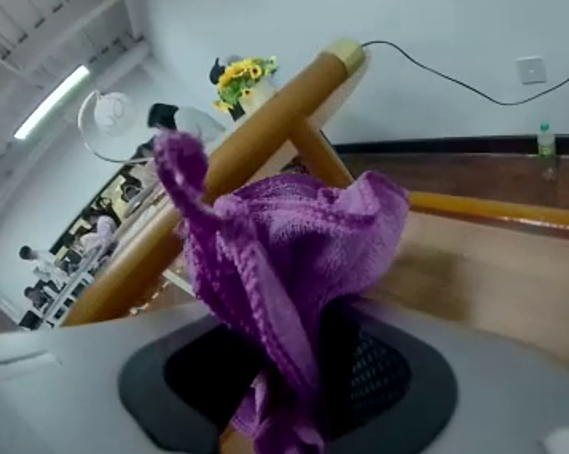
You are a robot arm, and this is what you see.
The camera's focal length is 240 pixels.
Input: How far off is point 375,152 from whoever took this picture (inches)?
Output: Approximately 54 inches
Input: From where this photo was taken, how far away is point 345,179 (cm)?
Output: Approximately 16 centimetres
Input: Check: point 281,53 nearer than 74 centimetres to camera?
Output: No
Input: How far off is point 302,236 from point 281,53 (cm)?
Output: Approximately 146 centimetres
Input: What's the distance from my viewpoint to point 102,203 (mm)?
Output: Approximately 2367 millimetres
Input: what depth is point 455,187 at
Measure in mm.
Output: Approximately 872 millimetres
